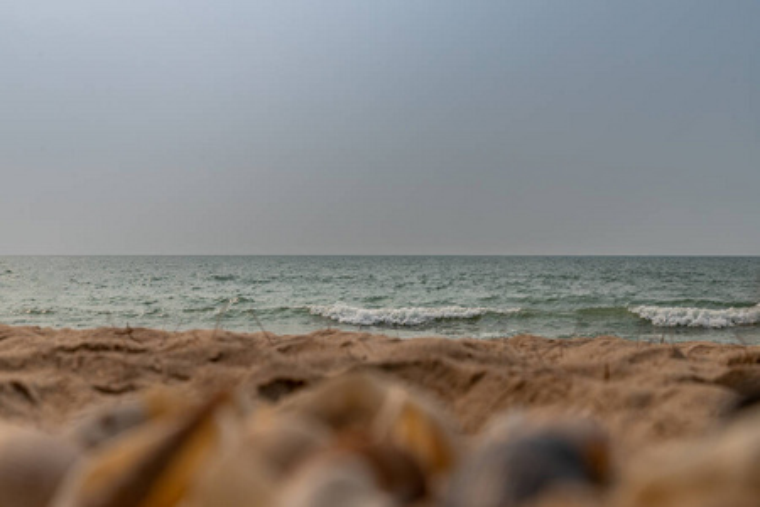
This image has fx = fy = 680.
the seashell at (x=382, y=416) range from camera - 0.15 meters.
